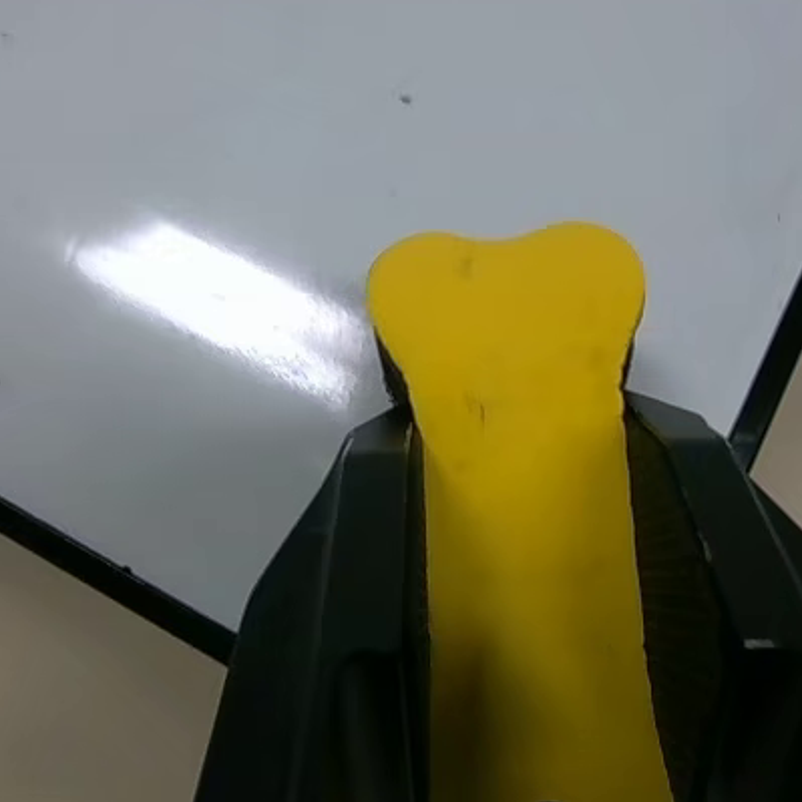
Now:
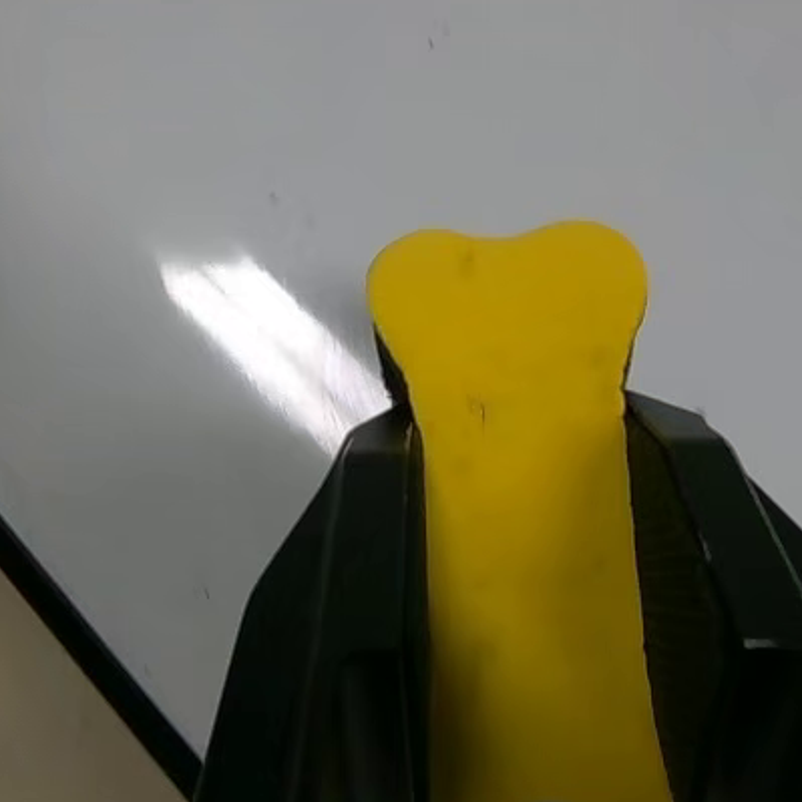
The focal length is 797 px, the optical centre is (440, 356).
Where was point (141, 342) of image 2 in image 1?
out of view
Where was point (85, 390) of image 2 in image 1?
out of view
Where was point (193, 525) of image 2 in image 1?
[1, 343]
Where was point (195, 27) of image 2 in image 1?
out of view
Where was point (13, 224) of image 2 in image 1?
out of view
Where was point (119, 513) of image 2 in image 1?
out of view
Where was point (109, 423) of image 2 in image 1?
out of view
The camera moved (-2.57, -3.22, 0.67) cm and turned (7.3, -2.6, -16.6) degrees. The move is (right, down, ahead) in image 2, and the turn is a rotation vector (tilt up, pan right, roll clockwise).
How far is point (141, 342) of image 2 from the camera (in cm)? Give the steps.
Same point in image 1: out of view, so can't triangulate
Depth by eye ≈ 13.8 cm
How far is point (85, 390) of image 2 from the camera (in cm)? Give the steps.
Same point in image 1: out of view, so can't triangulate
Depth by eye ≈ 13.4 cm
